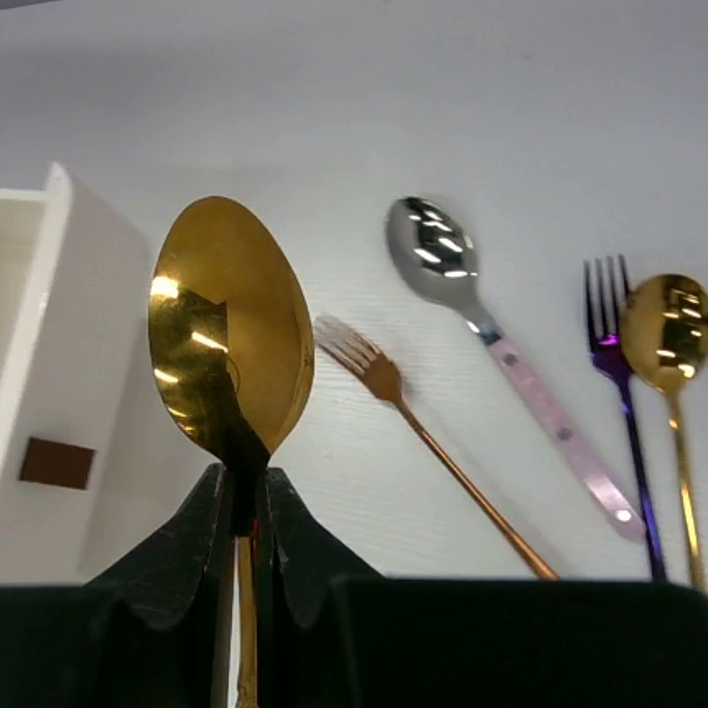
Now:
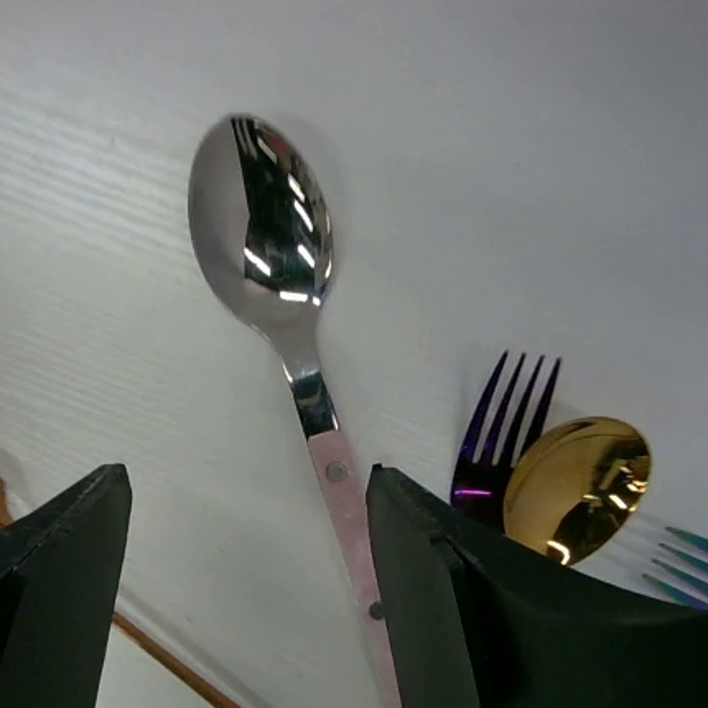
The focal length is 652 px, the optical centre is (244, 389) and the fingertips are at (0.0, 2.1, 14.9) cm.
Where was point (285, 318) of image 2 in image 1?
[454, 288]
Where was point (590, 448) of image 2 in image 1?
[655, 288]
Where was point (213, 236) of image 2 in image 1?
[400, 250]
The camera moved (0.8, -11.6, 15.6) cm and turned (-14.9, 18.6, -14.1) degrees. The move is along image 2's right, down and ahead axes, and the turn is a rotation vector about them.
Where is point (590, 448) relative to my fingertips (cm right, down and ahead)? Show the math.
In image 1: (655, 288)
Lens distortion: small
With the camera's turn undone = (655, 288) rotated by (14.9, -18.6, 14.1) degrees = (447, 204)
Shift in y = 204 - 448 = -244 px
Pixels from centre = 204 - 389 = -185 px
Depth = (focal length * move down - pixels from centre * move ahead) / shift = (652 * (-11.6) - (-185) * 15.6) / (-244) = (-7563.2 - (-2886)) / (-244) = -4677.2 / (-244) = 19.2 cm
Right of the camera: about 10.4 cm
Down from the camera: about 1.8 cm
From the fingertips = (right, down, depth) - fingertips = (10.4, 1.8, 19.2) - (0.0, 2.1, 14.9) = (10.4, -0.3, 4.3) cm
Between the fingers? no
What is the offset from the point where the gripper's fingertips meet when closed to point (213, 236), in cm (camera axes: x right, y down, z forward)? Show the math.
In image 1: (400, 250)
Lens distortion: small
With the camera's turn undone = (400, 250) rotated by (14.9, -18.6, 14.1) degrees = (243, 86)
Shift in y = 86 - 236 = -150 px
Pixels from centre = 86 - 389 = -303 px
Depth = (focal length * move down - pixels from centre * move ahead) / shift = (652 * (-11.6) - (-303) * 15.6) / (-150) = (-7563.2 - (-4726.8)) / (-150) = -2836.4 / (-150) = 18.9 cm
Right of the camera = (x - centre x) * depth / focal length = (213 - 244) * 18.9 / 652 = -0.9 cm
Down from the camera = (y - centre y) * depth / focal length = (236 - 389) * 18.9 / 652 = -4.4 cm
From the fingertips = (right, down, depth) - fingertips = (-0.9, -4.4, 18.9) - (0.0, 2.1, 14.9) = (-0.9, -6.5, 4.0) cm
Between the fingers? no
